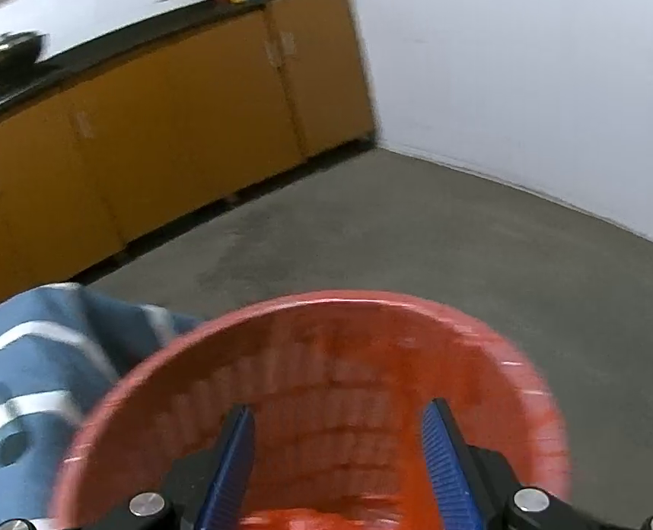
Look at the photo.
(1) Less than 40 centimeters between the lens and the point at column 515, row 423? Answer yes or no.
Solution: yes
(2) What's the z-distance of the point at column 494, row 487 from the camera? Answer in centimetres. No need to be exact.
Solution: about 8 centimeters
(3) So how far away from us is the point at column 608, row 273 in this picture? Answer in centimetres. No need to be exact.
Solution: about 101 centimeters
